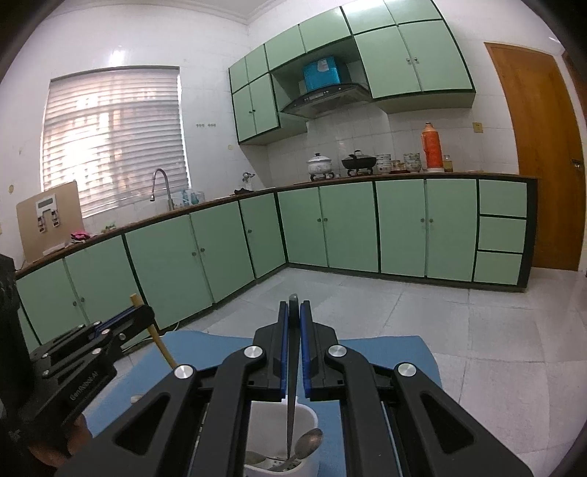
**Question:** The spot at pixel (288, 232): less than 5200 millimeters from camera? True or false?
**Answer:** True

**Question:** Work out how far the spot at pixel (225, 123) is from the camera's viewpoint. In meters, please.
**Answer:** 2.121 meters

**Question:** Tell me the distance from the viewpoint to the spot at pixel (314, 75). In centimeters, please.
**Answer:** 160.5 centimeters

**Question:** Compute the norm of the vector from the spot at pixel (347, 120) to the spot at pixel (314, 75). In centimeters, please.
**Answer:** 55.1 centimeters

